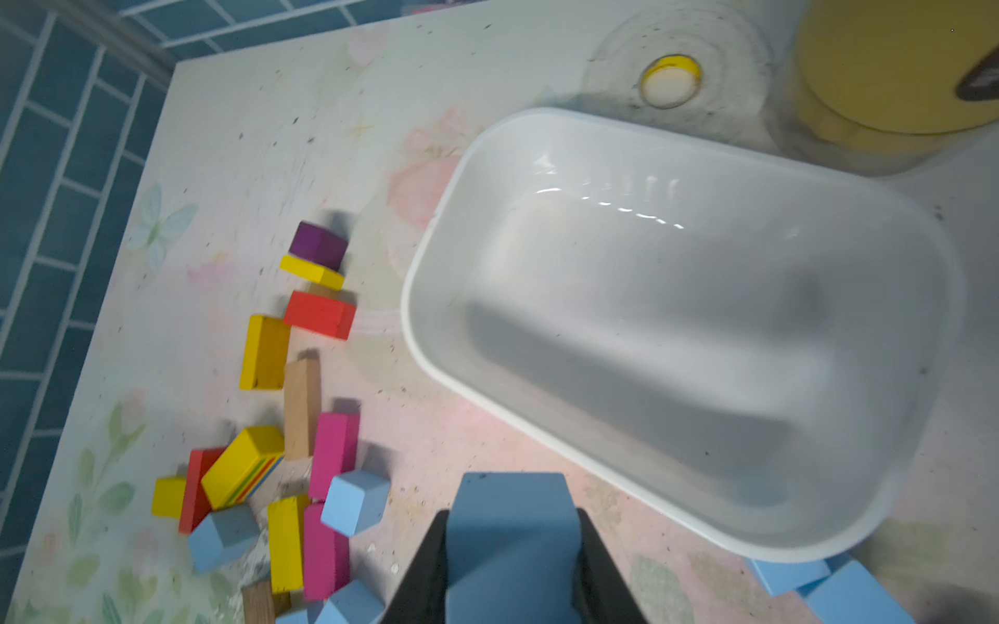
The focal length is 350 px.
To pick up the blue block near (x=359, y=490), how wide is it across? 41 mm
